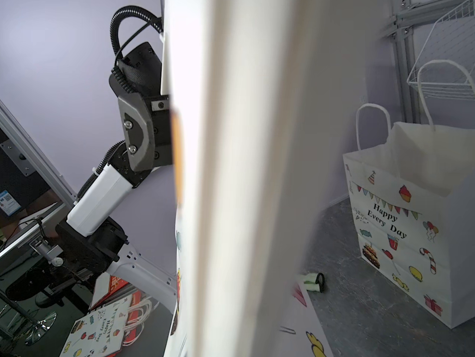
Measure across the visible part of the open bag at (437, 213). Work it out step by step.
Real size ≈ 30.8 cm
Endpoints: (428, 311), (446, 125)
Apparent size = √((446 − 428)² + (311 − 125)²) = 187 px
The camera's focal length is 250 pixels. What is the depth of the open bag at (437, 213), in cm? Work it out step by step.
Distance = focal length × real size ÷ apparent size = 250 × 30.8 ÷ 187 = 41.2 cm
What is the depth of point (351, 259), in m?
0.626
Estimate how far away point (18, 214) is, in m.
0.845
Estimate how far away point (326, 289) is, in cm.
59.9
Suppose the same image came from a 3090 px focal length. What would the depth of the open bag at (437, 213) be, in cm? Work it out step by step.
Distance = focal length × real size ÷ apparent size = 3090 × 30.8 ÷ 187 = 508.9 cm
